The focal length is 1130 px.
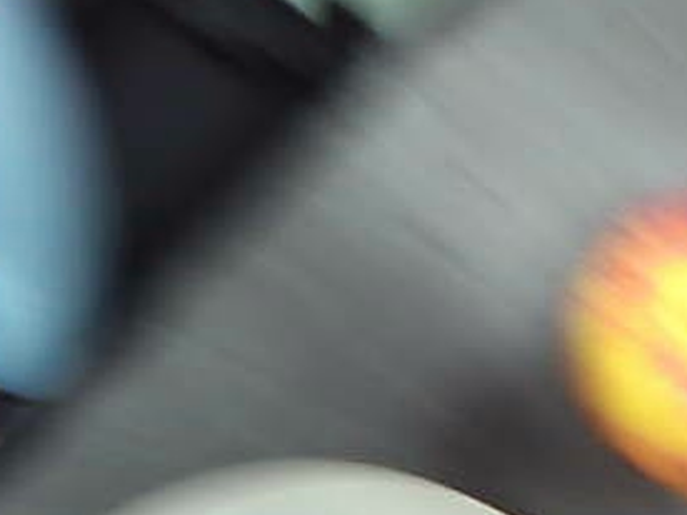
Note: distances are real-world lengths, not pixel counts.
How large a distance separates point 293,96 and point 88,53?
0.226ft

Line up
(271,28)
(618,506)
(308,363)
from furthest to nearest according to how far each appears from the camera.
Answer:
(271,28) > (308,363) > (618,506)

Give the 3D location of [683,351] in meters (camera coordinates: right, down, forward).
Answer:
(0.077, 0.021, 0.252)

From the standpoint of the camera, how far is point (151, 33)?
0.397m

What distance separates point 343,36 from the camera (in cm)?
38.6

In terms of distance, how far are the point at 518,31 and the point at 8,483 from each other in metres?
0.227

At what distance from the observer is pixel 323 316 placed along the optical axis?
0.368 metres

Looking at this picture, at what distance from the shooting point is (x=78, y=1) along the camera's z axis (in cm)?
40.6

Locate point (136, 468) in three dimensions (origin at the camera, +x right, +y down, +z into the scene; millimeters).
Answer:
(-65, 67, 361)

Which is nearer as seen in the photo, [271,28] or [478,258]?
[478,258]

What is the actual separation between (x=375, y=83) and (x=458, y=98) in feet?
0.100

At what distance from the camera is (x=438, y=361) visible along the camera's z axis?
0.348 m

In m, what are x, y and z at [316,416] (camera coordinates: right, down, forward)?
(-0.009, 0.049, 0.352)

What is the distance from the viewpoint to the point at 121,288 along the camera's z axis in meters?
0.371

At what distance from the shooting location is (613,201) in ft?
1.175

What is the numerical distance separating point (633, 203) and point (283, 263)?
0.380ft

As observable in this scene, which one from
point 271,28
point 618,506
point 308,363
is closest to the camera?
point 618,506

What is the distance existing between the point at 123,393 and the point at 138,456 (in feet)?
0.075

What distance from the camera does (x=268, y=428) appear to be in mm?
354

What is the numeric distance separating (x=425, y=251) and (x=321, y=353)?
48mm

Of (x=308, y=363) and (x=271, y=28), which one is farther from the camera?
(x=271, y=28)

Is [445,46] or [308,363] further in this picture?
[445,46]

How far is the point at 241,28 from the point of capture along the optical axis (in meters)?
0.396
